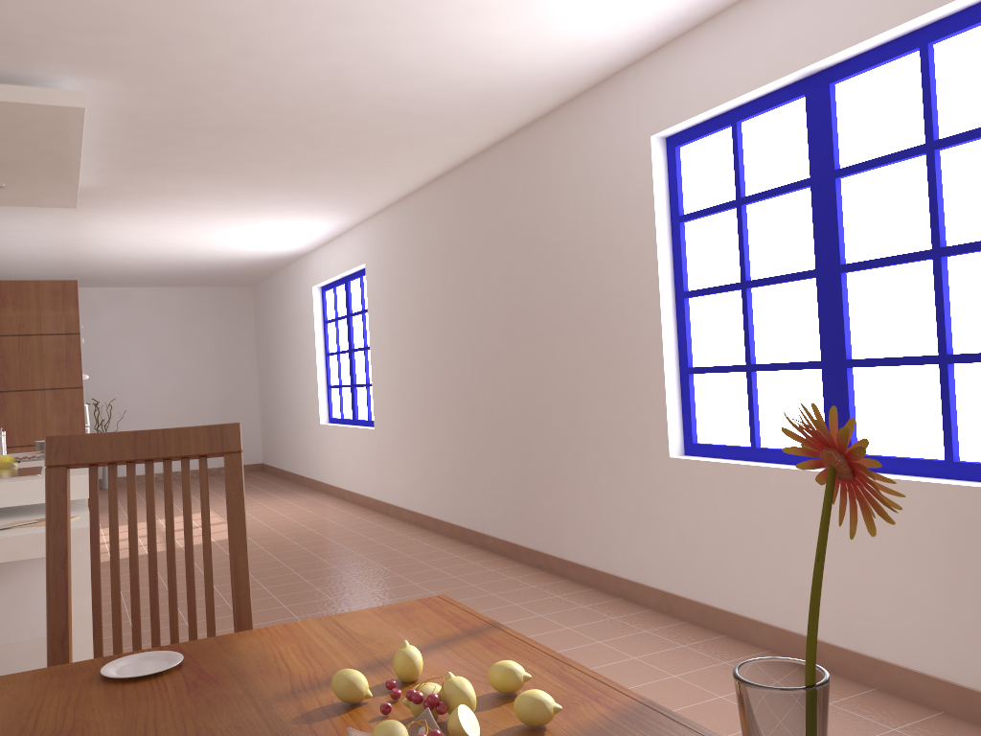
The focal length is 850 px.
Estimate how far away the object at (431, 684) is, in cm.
95.7
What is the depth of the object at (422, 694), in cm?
96.5
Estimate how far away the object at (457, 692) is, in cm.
95.2
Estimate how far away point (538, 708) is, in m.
0.906
